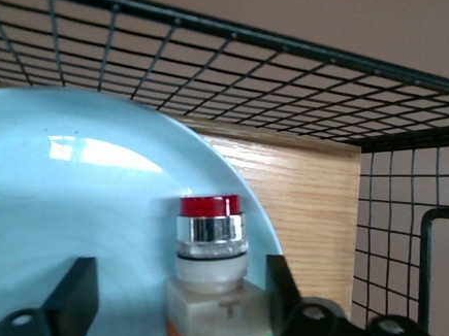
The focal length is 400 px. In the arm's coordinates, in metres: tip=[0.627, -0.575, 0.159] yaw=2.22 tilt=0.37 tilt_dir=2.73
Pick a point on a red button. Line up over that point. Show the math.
Red button: at (211, 267)
Going straight down, the gripper lands at: (182, 273)
Gap right in the image: about 0.003 m
Gap up in the image: about 0.009 m
Image right, in the arm's axes = (cos(yaw), sin(yaw)) = (cos(2.22), sin(2.22)) = (-0.605, 0.797)
Image up, in the arm's axes = (-sin(yaw), cos(yaw)) = (-0.797, -0.605)
Move = gap right * image right + gap up * image up = 0.003 * (-0.605, 0.797) + 0.009 * (-0.797, -0.605) = (-0.009, -0.003) m
Goal = tip + move = (0.627, -0.575) + (-0.009, -0.003) = (0.618, -0.578) m
Distance to move = sqrt((-0.009)^2 + (-0.003)^2) = 0.009 m
Lined up to begin with (within 0.02 m)? 0.009 < 0.02, so yes
